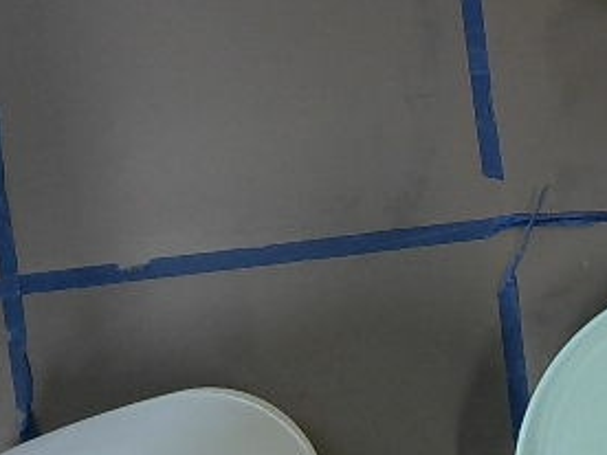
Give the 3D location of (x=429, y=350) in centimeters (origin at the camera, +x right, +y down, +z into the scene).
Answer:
(6.2, 6.1, 50.7)

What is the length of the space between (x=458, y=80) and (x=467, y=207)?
0.206ft

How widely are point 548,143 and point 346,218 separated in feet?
0.348

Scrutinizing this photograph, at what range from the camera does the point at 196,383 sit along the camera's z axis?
0.529m

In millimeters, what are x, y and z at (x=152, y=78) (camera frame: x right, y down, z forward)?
(-73, -74, 511)

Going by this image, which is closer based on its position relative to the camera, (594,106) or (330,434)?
(594,106)

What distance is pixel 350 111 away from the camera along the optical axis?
49.7 cm

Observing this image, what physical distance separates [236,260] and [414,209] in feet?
0.300

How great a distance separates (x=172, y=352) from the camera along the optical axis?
528mm

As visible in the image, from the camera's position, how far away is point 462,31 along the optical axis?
0.483 metres

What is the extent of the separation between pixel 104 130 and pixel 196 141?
0.150 feet

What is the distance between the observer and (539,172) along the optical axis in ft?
1.595

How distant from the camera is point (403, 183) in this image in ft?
1.633

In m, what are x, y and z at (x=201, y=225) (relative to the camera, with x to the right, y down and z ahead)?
(-0.049, -0.002, 0.517)

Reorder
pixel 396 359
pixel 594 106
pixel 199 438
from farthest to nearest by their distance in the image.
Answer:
pixel 396 359
pixel 594 106
pixel 199 438

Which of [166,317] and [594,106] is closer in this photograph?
[594,106]

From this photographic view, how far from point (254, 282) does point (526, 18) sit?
0.612 ft

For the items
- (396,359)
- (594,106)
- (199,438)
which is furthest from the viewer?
(396,359)

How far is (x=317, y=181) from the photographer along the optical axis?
0.505m

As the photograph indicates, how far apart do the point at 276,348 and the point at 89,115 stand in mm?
147

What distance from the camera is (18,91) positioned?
1.715 ft

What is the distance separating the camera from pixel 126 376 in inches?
21.01

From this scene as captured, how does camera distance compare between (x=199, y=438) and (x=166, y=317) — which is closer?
(x=199, y=438)
